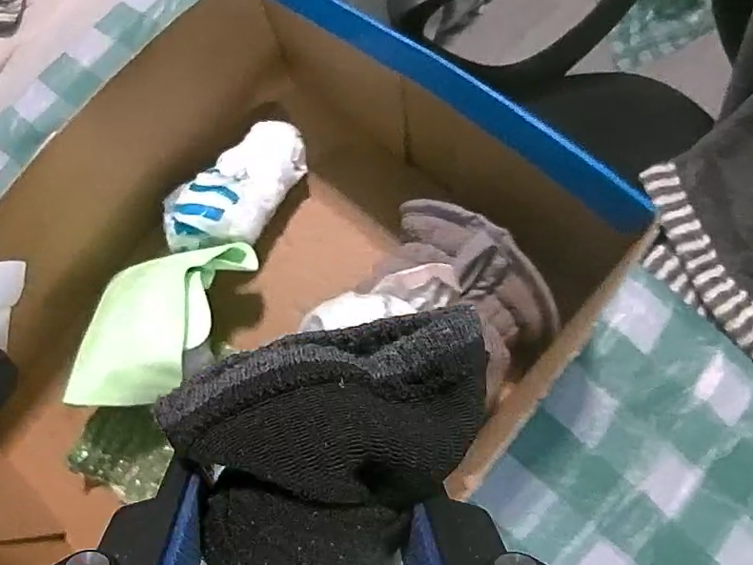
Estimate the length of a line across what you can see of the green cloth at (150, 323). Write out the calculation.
True size ≈ 9.1 cm
Edges: (96, 405), (201, 249)
Apparent size = √((201 − 96)² + (405 − 249)²) = 188 px
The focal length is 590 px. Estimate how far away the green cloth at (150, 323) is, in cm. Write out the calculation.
Distance = focal length × true size ÷ apparent size = 590 × 9.1 ÷ 188 = 28.6 cm
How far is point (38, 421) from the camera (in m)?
0.334
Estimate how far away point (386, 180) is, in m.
0.328
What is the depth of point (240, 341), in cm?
32.2
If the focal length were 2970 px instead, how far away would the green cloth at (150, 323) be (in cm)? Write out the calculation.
Distance = focal length × true size ÷ apparent size = 2970 × 9.1 ÷ 188 = 143.8 cm
